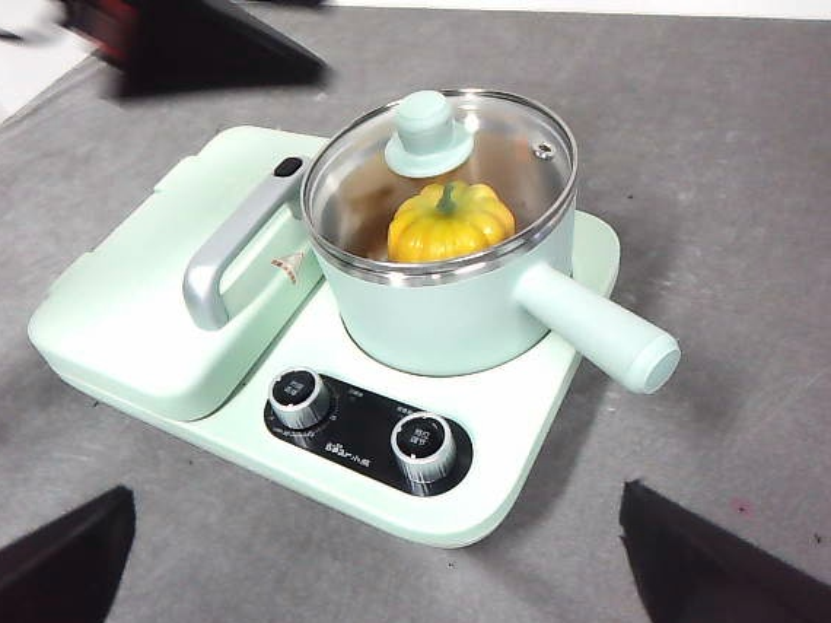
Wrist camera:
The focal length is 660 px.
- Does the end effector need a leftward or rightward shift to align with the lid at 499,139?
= right
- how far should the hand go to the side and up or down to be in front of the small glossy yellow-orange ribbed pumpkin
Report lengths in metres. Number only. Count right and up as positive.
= [0.047, 0.000]
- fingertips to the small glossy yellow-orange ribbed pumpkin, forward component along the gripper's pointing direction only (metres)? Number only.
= 0.297
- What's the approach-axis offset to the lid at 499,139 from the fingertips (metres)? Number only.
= 0.303
